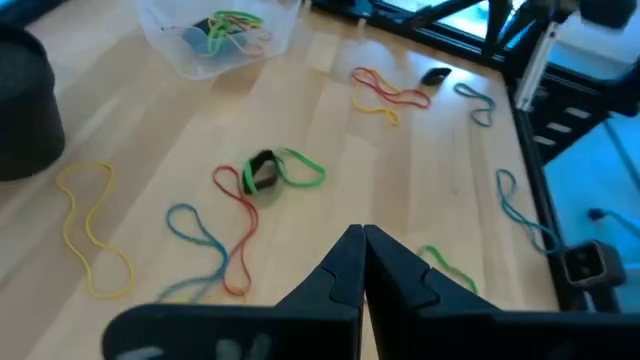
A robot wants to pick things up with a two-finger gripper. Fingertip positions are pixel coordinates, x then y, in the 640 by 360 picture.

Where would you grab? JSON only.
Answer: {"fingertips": [[239, 159], [283, 193]]}

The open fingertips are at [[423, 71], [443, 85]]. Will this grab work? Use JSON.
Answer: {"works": true}

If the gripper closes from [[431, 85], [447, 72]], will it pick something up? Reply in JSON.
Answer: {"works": false, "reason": "slips"}

